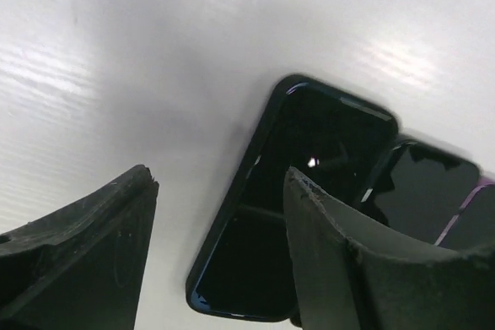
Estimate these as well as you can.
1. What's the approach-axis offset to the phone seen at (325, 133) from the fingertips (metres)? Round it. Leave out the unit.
0.04
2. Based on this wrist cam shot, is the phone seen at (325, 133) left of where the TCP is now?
no
